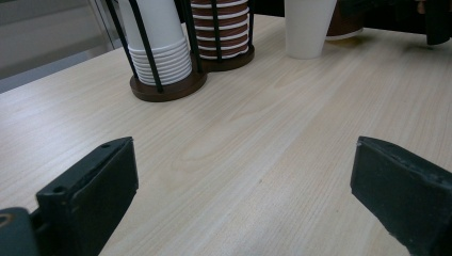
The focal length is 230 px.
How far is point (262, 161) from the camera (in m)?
0.20
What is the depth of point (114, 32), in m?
1.51
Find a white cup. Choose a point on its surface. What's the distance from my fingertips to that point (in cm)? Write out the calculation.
Where the fingertips would meet: at (245, 143), depth ≈ 11.4 cm
White cup: at (308, 13), depth ≈ 30.4 cm
Forward = object depth - fingertip depth = 30.4 - 11.4 = 19.0 cm
Right of the fingertips ≈ 9.9 cm
Down from the fingertips ≈ -15.9 cm
Distance = sqrt(forward^2 + right^2 + down^2) = sqrt(19.0^2 + 9.9^2 + (-15.9)^2) = 26.7 cm
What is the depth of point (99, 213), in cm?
6.7
